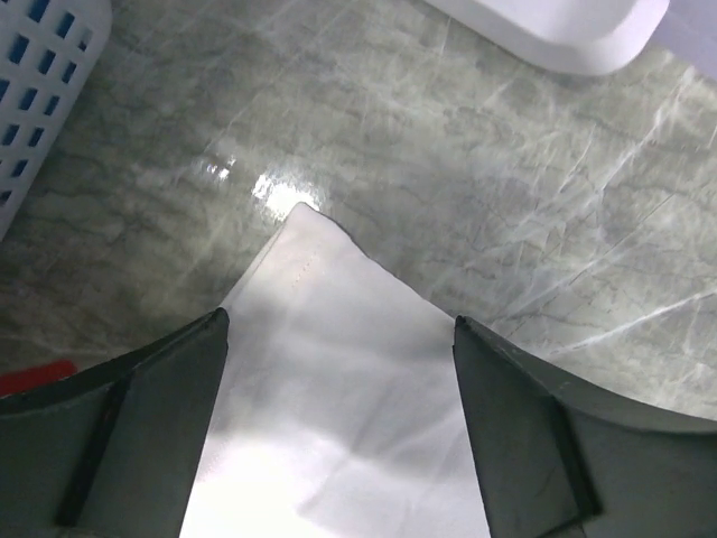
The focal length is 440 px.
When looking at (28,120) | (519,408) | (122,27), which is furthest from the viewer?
(122,27)

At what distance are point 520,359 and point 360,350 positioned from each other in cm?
6.6

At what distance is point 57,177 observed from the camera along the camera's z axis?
5.90 inches

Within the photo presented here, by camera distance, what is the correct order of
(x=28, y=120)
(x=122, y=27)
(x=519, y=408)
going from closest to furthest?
(x=519, y=408) → (x=28, y=120) → (x=122, y=27)

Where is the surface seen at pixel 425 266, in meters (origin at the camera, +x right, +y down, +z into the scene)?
(0.024, -0.002, 0.153)

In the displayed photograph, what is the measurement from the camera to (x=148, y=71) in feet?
0.479

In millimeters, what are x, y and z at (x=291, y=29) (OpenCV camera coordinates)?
(-22, -80, 144)

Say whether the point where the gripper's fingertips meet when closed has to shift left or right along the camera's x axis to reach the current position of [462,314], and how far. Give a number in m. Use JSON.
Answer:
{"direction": "right", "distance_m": 0.043}

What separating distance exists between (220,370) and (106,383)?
2.30 inches

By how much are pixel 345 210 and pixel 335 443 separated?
8.5 centimetres

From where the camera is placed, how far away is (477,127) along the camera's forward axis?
0.148 meters

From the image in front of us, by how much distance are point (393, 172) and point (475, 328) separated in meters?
0.059

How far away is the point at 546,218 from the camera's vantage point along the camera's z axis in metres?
0.152

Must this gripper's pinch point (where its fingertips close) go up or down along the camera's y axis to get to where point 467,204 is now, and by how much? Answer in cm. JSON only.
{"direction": "up", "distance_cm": 4.1}

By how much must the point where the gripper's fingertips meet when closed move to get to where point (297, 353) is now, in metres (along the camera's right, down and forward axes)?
(-0.015, 0.011, 0.007)

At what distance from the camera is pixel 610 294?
15.5cm

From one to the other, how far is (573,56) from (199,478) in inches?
7.39

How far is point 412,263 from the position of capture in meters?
0.153

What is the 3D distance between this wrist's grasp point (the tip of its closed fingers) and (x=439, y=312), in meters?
0.036

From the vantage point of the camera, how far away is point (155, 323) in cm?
15.6

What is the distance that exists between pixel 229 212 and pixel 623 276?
5.52 inches

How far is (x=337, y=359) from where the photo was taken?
0.157 metres

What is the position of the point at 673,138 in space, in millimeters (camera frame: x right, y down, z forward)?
(109, -46, 149)

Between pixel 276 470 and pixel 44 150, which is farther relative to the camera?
pixel 276 470

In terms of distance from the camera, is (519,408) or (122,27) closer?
(519,408)

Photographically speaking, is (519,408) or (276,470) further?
(276,470)

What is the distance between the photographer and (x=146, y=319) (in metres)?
0.156
